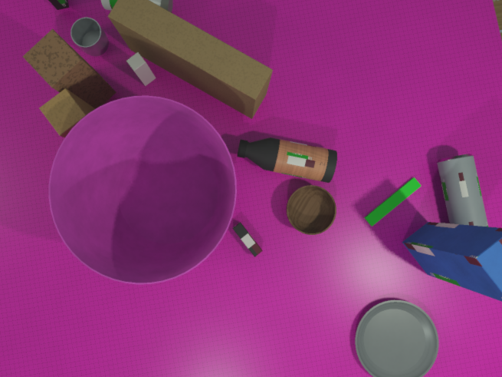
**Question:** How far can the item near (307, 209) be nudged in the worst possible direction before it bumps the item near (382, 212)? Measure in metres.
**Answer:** around 0.062 meters

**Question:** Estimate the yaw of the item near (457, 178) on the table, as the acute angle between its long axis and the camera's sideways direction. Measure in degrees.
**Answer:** around 80 degrees

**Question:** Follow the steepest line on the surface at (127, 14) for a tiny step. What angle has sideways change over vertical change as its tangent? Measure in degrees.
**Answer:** around 90 degrees

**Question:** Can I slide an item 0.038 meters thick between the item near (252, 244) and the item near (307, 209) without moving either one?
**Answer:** yes

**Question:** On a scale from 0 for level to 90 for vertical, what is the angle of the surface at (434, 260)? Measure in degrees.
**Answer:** around 90 degrees

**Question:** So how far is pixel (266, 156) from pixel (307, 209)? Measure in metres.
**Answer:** around 0.126 meters

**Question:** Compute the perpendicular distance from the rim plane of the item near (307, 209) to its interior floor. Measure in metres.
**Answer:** around 0.032 meters

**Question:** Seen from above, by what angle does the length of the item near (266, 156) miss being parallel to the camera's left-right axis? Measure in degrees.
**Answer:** around 11 degrees

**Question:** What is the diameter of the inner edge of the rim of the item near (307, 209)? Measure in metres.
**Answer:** around 0.078 meters

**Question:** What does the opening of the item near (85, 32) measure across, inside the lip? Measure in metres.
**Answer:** around 0.049 meters

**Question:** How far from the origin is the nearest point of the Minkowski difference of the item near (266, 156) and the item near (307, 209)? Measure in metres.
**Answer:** around 0.010 meters

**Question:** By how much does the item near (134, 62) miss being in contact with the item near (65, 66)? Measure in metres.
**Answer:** around 0.048 meters

